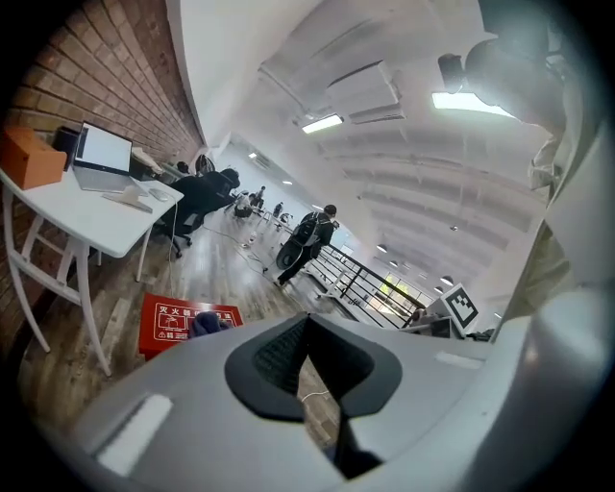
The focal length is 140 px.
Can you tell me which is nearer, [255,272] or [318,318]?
[318,318]

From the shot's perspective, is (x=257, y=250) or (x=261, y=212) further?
(x=261, y=212)

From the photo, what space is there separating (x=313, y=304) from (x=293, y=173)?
11.746 ft

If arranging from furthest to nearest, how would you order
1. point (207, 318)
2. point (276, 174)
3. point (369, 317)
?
point (276, 174) > point (369, 317) > point (207, 318)

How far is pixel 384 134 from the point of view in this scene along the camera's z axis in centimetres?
224.2

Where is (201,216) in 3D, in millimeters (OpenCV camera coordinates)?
(-1100, -284, 1319)

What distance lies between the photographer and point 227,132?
2.933 metres

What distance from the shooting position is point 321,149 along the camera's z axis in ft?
12.951

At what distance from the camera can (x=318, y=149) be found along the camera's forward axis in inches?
153.75

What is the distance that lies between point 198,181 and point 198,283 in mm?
944

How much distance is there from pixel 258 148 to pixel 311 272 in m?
3.686

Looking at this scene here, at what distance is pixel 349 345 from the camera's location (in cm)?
6.7

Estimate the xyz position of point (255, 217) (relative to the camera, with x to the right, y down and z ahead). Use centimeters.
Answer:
(-171.6, -87.7, 468.8)

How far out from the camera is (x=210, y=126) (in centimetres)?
182.0

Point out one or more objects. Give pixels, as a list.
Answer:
- box (170, 324)

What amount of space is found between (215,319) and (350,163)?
15.341 ft

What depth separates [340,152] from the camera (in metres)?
3.657

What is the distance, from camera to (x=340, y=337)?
7.3cm
